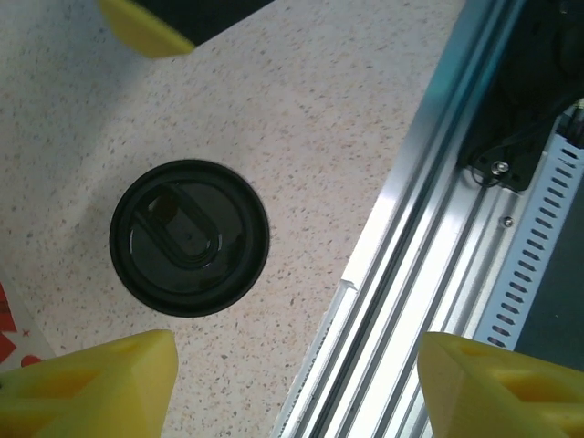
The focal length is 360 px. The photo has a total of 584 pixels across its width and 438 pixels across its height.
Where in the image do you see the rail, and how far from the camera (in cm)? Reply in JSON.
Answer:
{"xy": [411, 274], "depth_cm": 31.9}

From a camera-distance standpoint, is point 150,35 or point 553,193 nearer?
point 150,35

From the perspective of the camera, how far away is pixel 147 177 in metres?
0.20

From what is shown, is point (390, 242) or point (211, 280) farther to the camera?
point (390, 242)

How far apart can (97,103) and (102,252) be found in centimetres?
13.0

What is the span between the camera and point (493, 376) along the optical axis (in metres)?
0.07

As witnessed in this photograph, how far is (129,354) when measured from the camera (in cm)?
7.5

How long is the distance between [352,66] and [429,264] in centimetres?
19.6

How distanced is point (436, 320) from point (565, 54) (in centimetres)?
22.7

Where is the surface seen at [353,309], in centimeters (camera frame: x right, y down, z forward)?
(5.4, 8.0, 31.3)

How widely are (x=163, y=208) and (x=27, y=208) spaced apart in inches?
7.38

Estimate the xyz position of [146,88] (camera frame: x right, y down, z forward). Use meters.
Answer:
(-0.129, -0.116, 0.313)

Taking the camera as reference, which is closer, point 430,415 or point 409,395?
point 430,415

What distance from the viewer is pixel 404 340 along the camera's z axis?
1.026 feet

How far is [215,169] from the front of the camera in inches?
7.74

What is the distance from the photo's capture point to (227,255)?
0.628ft

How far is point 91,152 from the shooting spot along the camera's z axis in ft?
1.00

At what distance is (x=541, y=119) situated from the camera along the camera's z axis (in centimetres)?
32.1
